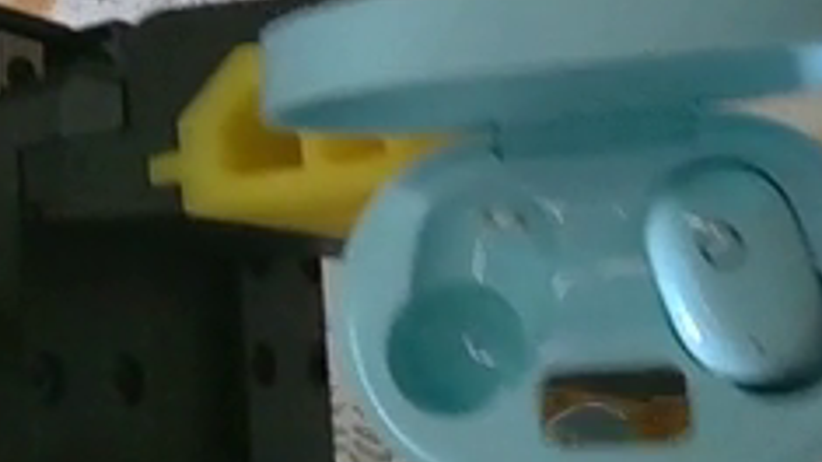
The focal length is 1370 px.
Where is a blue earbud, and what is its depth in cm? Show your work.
Pixel: (753, 309)
Endpoints: (683, 171), (791, 387)
Span in the image = sqrt((791 - 683)^2 + (387 - 171)^2) = 241 px
True span ≈ 2.4 cm
Distance = focal length * true span / span in the image = 1370 * 2.4 / 241 = 13.6 cm
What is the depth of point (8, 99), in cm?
17.2
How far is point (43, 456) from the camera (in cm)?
16.5
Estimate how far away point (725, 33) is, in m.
0.11
